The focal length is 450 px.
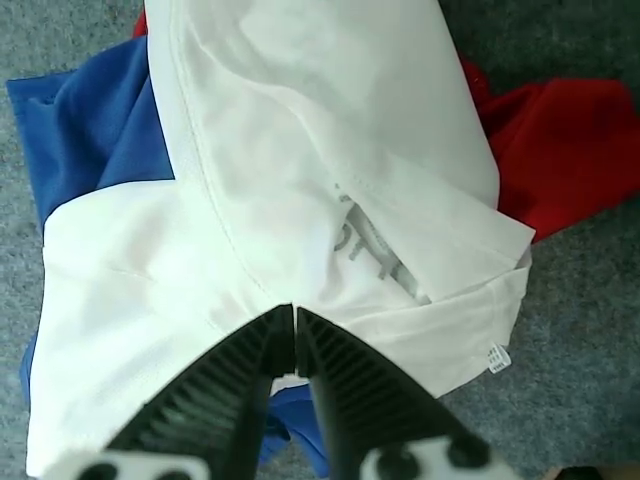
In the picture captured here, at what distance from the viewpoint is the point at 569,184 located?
18.5cm

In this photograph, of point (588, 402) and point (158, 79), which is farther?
point (588, 402)

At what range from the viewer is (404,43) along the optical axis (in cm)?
17.2

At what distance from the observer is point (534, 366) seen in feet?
0.748

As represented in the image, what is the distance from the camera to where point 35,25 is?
233 mm

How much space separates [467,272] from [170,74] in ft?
0.468

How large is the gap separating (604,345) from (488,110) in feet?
0.426

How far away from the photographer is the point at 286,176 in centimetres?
18.2

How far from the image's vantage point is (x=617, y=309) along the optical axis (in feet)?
0.712

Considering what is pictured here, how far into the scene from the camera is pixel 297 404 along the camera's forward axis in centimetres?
23.5

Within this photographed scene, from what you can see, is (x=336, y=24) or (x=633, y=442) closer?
(x=336, y=24)

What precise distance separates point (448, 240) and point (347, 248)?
0.127 ft

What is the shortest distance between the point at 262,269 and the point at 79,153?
0.098 metres

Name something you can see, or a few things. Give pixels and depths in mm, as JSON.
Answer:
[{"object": "red shirt", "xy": [570, 149], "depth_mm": 182}, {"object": "white shirt", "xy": [300, 149], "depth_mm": 182}]

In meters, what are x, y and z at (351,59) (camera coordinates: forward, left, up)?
(0.176, -0.013, 0.071)

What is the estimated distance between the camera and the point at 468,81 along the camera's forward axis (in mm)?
190

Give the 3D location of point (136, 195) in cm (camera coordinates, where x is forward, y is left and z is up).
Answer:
(19.6, 7.9, 2.0)

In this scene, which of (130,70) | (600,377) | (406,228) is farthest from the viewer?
(600,377)
